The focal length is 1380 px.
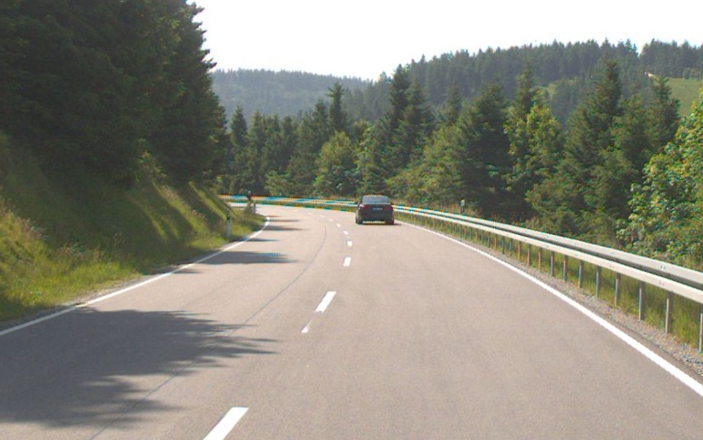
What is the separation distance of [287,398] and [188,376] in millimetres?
1664

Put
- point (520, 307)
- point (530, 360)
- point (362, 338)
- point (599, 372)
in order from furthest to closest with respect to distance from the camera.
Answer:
point (520, 307) > point (362, 338) > point (530, 360) > point (599, 372)

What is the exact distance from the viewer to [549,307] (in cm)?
1930

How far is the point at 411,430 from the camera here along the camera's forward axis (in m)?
9.14

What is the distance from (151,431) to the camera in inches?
364

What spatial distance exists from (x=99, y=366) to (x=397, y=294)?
9.00 m

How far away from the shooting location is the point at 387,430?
30.2 ft

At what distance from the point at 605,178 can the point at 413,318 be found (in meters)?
37.7

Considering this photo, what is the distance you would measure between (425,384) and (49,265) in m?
18.6

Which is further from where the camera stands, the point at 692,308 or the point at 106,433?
the point at 692,308

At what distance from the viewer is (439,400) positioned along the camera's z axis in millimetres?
10507

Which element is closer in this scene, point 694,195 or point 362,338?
point 362,338

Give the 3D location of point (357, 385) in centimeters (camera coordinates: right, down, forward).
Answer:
(5, 129, 1131)

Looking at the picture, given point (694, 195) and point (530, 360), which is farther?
point (694, 195)

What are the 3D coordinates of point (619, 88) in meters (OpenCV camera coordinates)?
(13.11, -6.13, 66.47)

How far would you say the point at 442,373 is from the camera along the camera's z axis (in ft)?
39.7

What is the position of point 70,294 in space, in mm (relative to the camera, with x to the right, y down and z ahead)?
(-4577, 1155, 23036)

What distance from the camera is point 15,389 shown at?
11606mm

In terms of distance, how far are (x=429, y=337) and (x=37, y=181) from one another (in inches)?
860

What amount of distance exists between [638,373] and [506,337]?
3.17 m

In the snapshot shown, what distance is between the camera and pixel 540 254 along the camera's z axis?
101ft

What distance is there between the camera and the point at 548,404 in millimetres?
10303

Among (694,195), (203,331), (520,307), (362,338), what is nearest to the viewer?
(362,338)
